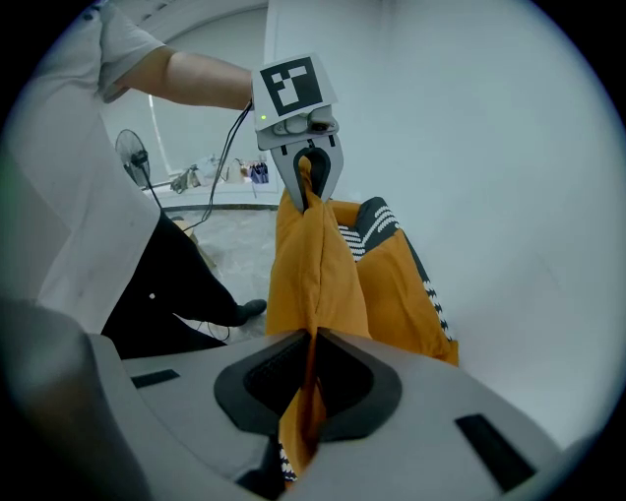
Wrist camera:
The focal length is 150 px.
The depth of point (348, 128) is 1268 millimetres.
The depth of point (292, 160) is 169 millimetres.
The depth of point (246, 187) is 1757 millimetres.
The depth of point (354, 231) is 1173 millimetres.
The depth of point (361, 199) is 1533 millimetres.
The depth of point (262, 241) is 1578 millimetres.
